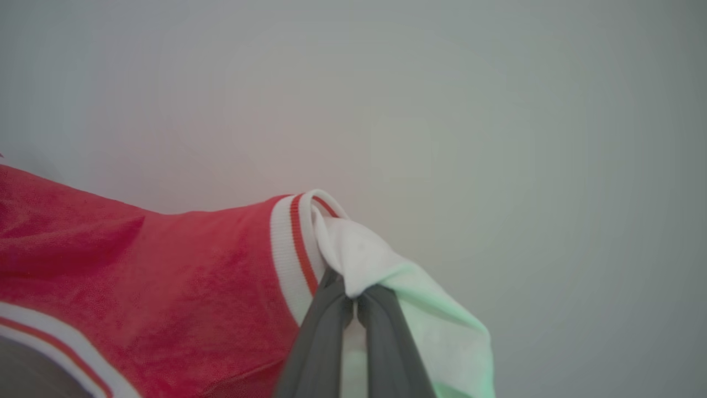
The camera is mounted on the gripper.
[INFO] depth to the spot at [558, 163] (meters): 0.16
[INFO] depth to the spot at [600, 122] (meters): 0.15
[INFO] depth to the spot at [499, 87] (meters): 0.16
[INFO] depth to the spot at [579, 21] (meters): 0.14
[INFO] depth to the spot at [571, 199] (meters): 0.16
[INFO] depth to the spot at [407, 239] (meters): 0.20
